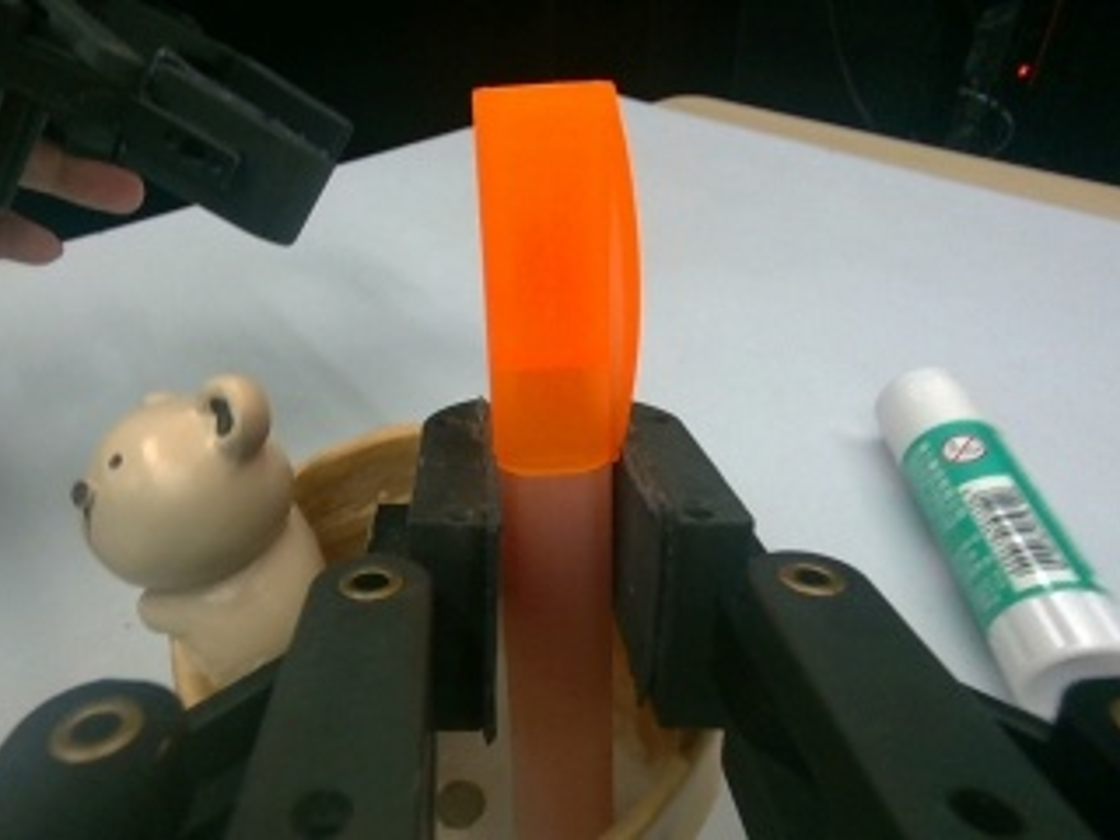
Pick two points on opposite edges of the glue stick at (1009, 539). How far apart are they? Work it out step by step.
Real size: about 2.3 cm
Opposite edges: (958, 575), (1047, 513)
Apparent size = sqrt((1047 - 958)^2 + (575 - 513)^2) = 108 px
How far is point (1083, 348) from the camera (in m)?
0.261
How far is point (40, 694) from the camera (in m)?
0.184
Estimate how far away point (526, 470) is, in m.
0.084
